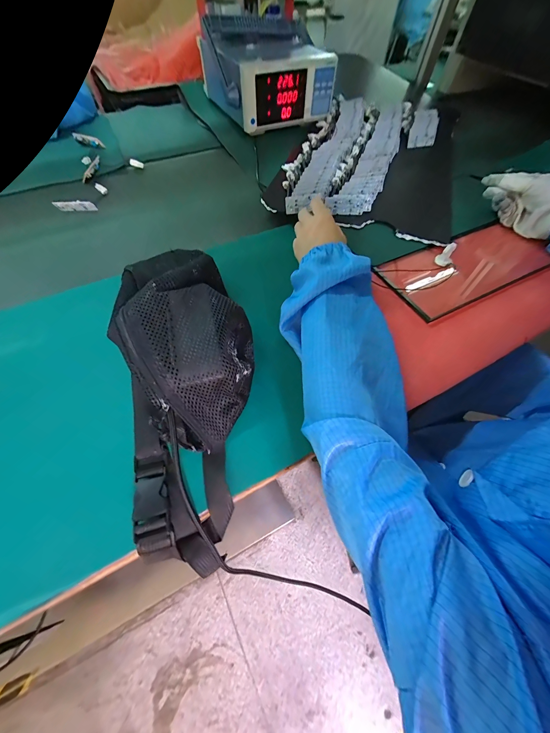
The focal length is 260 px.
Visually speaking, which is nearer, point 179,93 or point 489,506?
point 489,506

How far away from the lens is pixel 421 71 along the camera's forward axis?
80.6 centimetres

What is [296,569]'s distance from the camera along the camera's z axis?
0.807m

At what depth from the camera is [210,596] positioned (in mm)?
775

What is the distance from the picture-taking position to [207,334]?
0.265 metres

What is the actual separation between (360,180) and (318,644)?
3.758 ft

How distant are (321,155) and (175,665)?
4.257ft

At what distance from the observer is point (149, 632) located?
0.736 m

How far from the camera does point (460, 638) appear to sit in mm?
128

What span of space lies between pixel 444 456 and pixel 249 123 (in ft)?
2.439

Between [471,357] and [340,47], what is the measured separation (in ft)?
7.354

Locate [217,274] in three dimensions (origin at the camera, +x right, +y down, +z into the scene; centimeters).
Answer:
(-7.9, -12.6, 35.4)

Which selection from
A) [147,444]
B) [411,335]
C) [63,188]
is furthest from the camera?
[63,188]

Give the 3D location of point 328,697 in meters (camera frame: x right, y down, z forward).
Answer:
(0.141, 0.876, 0.680)

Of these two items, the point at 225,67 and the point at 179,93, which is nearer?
the point at 225,67

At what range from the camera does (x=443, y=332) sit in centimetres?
33.7

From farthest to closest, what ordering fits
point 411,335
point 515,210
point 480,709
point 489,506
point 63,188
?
point 63,188, point 515,210, point 411,335, point 489,506, point 480,709

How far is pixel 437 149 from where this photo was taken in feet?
1.909

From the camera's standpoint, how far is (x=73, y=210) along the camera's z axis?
0.472 m

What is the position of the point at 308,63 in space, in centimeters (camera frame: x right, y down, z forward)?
(6.8, -62.8, 53.3)

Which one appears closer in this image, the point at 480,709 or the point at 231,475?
the point at 480,709

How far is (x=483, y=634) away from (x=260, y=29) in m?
1.031

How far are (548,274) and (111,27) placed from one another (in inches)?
63.39
